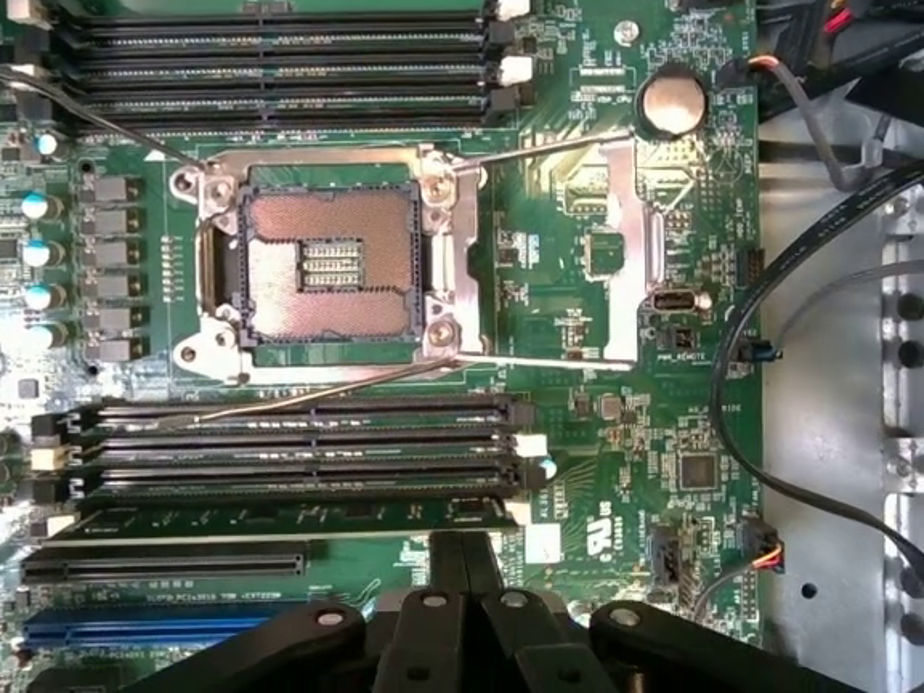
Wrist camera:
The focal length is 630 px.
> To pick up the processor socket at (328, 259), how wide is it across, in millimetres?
58mm
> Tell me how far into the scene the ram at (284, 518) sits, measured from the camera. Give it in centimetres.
I'd estimate 19.0cm.
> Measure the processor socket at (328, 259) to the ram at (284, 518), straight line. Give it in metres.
Just about 0.082m.
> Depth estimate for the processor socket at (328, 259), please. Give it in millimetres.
It's about 207mm away.
